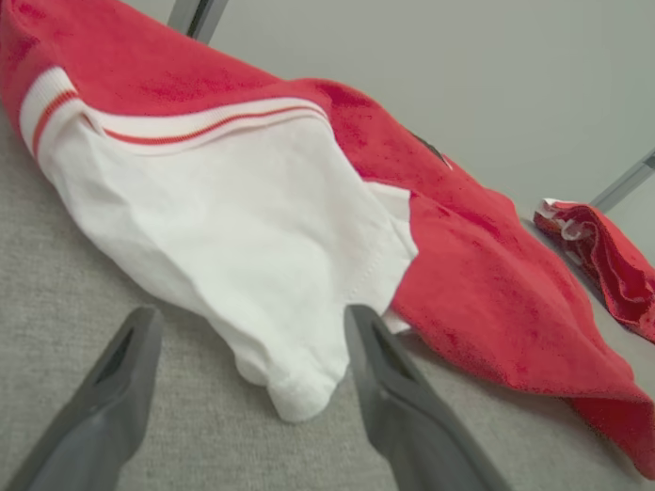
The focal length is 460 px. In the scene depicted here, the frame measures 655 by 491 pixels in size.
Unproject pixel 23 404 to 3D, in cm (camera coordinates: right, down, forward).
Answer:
(-7.2, 3.8, 9.9)

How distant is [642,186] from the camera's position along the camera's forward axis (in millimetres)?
1205

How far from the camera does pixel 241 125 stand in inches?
7.26

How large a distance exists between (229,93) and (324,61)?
0.60m

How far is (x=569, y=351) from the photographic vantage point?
0.721ft

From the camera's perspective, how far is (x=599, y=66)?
0.93 meters

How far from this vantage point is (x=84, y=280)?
0.13 meters

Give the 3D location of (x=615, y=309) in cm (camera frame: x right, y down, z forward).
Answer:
(25.7, 5.9, 44.2)

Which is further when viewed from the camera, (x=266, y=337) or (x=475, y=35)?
(x=475, y=35)

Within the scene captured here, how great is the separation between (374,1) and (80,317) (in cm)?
71.7

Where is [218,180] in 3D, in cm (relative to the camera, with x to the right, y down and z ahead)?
(-4.1, -2.4, 17.2)

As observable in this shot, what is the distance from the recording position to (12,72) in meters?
0.13

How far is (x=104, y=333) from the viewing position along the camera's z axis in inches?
4.88

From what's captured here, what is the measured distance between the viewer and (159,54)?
0.18 meters

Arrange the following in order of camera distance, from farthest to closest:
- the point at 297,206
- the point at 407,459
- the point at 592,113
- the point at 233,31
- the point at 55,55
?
1. the point at 592,113
2. the point at 233,31
3. the point at 297,206
4. the point at 55,55
5. the point at 407,459

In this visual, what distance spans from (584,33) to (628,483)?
0.84m

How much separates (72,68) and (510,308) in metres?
0.20

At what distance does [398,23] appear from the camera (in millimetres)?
753

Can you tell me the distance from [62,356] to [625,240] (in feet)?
1.66

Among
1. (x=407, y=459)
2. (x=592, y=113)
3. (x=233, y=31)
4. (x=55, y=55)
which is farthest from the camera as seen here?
(x=592, y=113)

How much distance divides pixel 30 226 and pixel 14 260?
16 mm

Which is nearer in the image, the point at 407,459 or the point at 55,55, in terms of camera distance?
the point at 407,459
